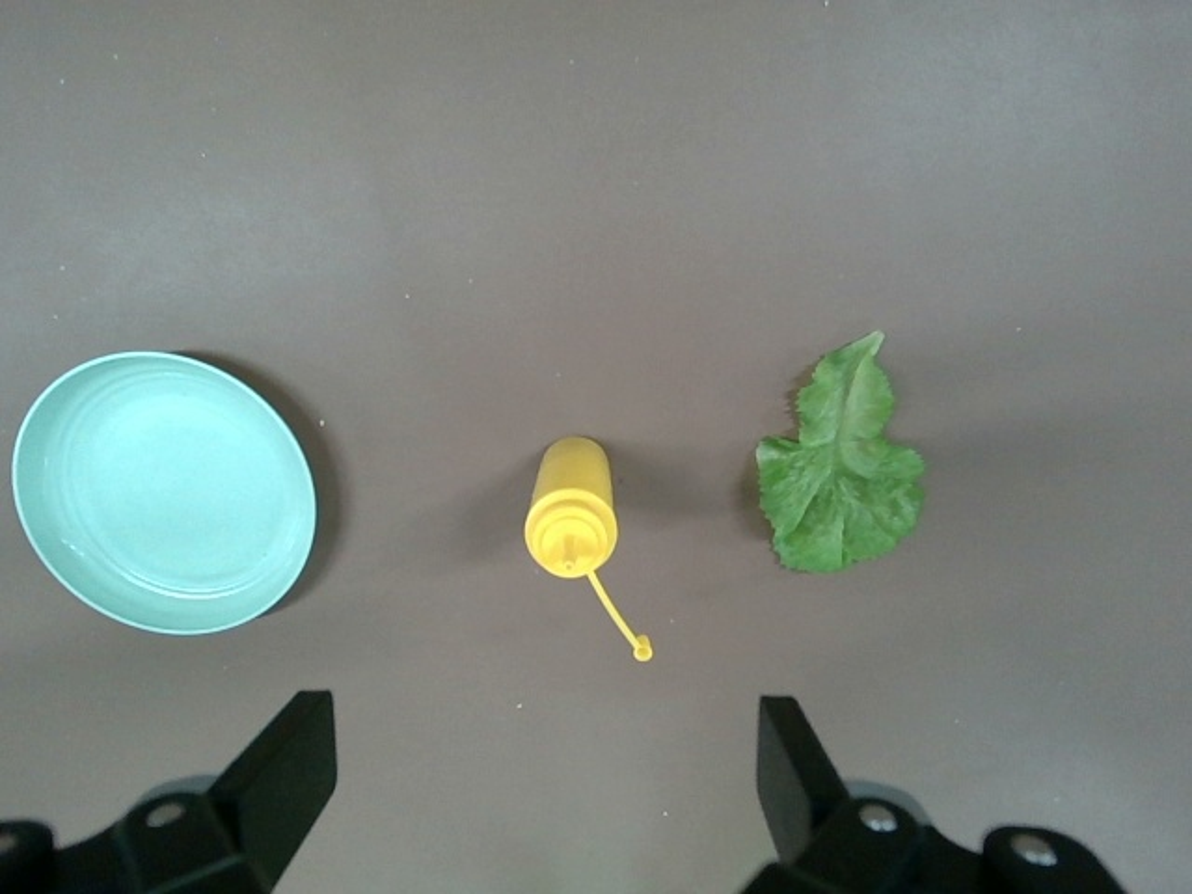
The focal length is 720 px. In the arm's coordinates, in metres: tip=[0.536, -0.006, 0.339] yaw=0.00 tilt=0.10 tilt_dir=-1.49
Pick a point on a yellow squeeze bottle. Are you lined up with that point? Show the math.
Yellow squeeze bottle: at (572, 520)
Going straight down, the gripper lands at: (575, 432)
Gap right in the image ≈ 0.000 m
Gap up in the image ≈ -0.016 m
Image right, in the arm's axes = (cos(yaw), sin(yaw)) = (cos(0.00), sin(0.00)) = (1.000, 0.000)
Image up, in the arm's axes = (-sin(yaw), cos(yaw)) = (0.000, 1.000)
Move = gap right × image right + gap up × image up = 0.000 × (1.000, 0.000) + (-0.016) × (0.000, 1.000) = (0.000, -0.016) m
New position = tip + move = (0.536, -0.006) + (0.000, -0.016) = (0.536, -0.022) m
Distance to move = √(0.000² + (-0.016)²) = 0.016 m
Lined up (within 0.02 m)? 0.016 < 0.02, so yes
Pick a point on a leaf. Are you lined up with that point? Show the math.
Leaf: at (842, 494)
Going straight down, the gripper lands at: (575, 432)
Gap right in the image ≈ 0.184 m
Gap up in the image ≈ -0.046 m
Image right, in the arm's axes = (cos(yaw), sin(yaw)) = (cos(0.00), sin(0.00)) = (1.000, 0.000)
Image up, in the arm's axes = (-sin(yaw), cos(yaw)) = (0.000, 1.000)
Move = gap right × image right + gap up × image up = 0.184 × (1.000, 0.000) + (-0.046) × (0.000, 1.000) = (0.184, -0.046) m
New position = tip + move = (0.536, -0.006) + (0.184, -0.046) = (0.720, -0.052) m
Distance to move = √(0.184² + (-0.046)²) = 0.190 m
Lined up (within 0.02 m)? 0.190 ≥ 0.02, so no
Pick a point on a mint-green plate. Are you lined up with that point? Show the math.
Mint-green plate: at (162, 488)
Going straight down, the gripper lands at: (575, 432)
Gap right in the image ≈ -0.287 m
Gap up in the image ≈ -0.036 m
Image right, in the arm's axes = (cos(yaw), sin(yaw)) = (cos(0.00), sin(0.00)) = (1.000, 0.000)
Image up, in the arm's axes = (-sin(yaw), cos(yaw)) = (0.000, 1.000)
Move = gap right × image right + gap up × image up = -0.287 × (1.000, 0.000) + (-0.036) × (0.000, 1.000) = (-0.287, -0.036) m
New position = tip + move = (0.536, -0.006) + (-0.287, -0.036) = (0.249, -0.042) m
Distance to move = √((-0.287)² + (-0.036)²) = 0.289 m
Lined up (within 0.02 m)? 0.289 ≥ 0.02, so no
